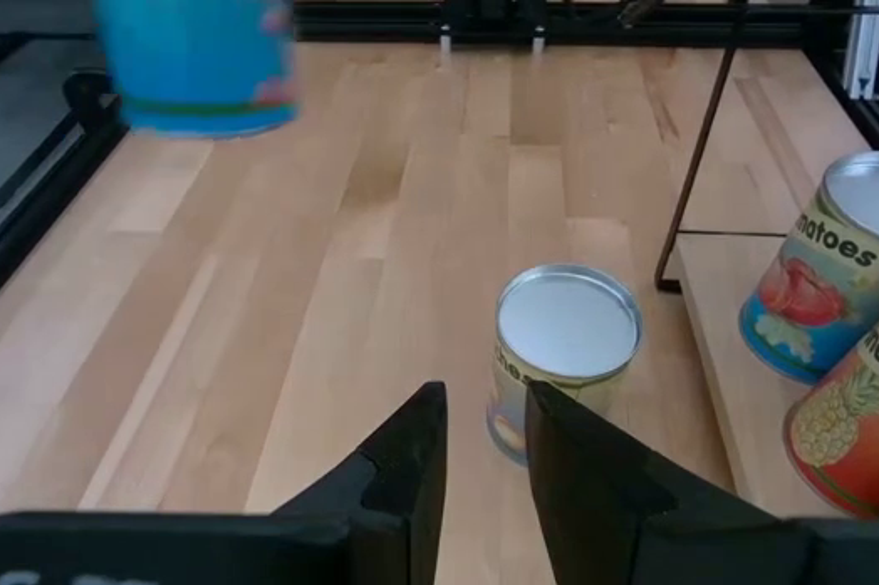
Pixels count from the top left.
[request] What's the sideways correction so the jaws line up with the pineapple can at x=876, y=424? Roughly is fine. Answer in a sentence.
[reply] For the fingers to line up with the pineapple can at x=876, y=424, the hand should shift 162 mm right.
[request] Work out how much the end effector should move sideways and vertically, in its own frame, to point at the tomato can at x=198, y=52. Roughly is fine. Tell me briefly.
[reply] Go 87 mm left and 74 mm up.
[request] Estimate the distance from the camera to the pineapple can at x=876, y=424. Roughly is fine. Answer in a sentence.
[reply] The camera sees the pineapple can at x=876, y=424 at a depth of 209 mm.
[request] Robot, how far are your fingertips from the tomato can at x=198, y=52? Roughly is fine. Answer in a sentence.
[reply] The straight-line distance between the gripper tips and the tomato can at x=198, y=52 is 150 mm.
